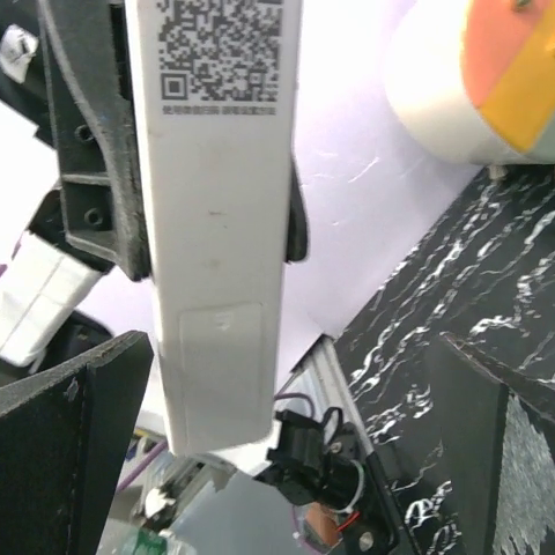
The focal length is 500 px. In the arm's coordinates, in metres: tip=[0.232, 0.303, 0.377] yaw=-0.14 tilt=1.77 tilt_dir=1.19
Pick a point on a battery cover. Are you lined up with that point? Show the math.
Battery cover: at (220, 359)
Where the gripper would land if it went straight down: (285, 341)
Error right in the image ≈ -0.014 m
Error up in the image ≈ -0.005 m
Image right, in the arm's axes = (cos(yaw), sin(yaw)) = (cos(-0.14), sin(-0.14)) = (0.990, -0.140)
Image up, in the arm's axes = (-sin(yaw), cos(yaw)) = (0.140, 0.990)
Move = error right × image right + error up × image up = -0.014 × (0.990, -0.140) + (-0.005) × (0.140, 0.990) = (-0.015, -0.003) m
New position = tip + move = (0.232, 0.303) + (-0.015, -0.003) = (0.217, 0.300) m
Length of the move = √((-0.015)² + (-0.003)²) = 0.015 m
Lined up (within 0.02 m)? 0.015 < 0.02, so yes
